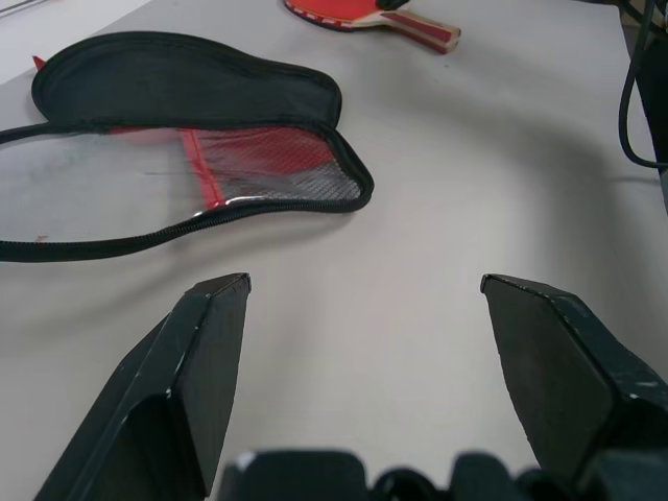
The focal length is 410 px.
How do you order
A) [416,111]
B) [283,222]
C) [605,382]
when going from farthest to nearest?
[416,111] → [283,222] → [605,382]

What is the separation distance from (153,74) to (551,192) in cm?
34.1

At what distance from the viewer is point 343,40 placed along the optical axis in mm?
432

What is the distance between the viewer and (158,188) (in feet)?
0.86

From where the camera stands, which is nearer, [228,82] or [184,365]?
[184,365]

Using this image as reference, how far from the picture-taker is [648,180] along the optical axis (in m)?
0.32

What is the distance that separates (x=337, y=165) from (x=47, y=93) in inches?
9.29

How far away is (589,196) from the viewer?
304 mm

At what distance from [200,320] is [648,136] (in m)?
0.43

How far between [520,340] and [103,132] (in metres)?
0.31

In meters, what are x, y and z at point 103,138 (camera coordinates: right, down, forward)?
(-0.163, -0.081, 0.288)

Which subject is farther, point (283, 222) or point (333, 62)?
point (333, 62)

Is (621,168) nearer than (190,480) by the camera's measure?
No

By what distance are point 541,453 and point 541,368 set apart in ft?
0.05

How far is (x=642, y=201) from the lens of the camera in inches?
11.92

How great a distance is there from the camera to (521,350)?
83 mm

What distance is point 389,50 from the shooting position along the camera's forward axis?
1.393ft

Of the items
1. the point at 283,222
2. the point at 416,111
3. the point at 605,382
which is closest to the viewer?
the point at 605,382

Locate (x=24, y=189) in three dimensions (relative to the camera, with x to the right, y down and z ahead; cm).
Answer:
(-19.1, -3.9, 25.1)

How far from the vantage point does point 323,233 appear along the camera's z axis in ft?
0.85

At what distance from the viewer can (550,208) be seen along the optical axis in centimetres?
29.4

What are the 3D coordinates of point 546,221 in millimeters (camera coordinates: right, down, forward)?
(148, -21, 285)

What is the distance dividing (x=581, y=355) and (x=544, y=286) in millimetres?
22
